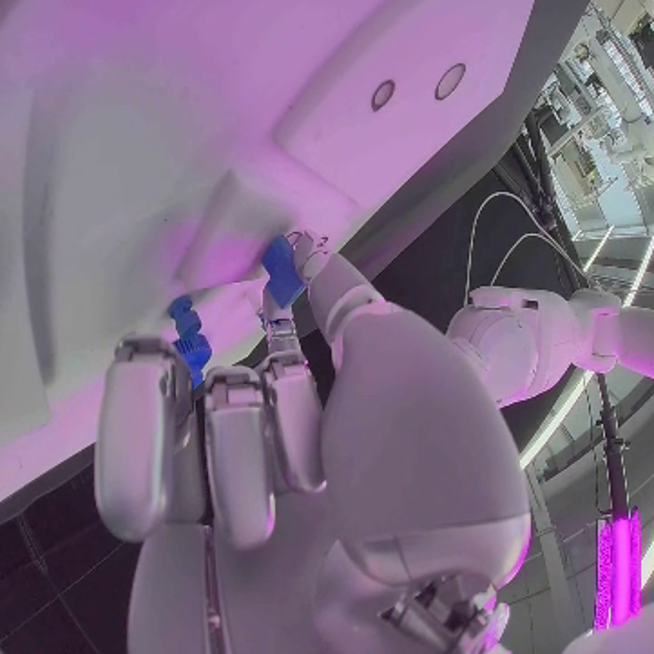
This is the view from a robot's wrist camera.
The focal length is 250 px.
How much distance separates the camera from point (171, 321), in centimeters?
It's about 12.6 cm away.
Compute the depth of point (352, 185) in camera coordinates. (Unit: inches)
It's 5.4 in away.
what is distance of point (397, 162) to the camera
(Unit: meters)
0.151 m.
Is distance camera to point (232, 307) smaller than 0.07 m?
no
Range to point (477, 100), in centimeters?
It's roughly 13.7 cm from the lens.
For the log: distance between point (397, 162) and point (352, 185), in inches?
Estimated: 1.7 in.
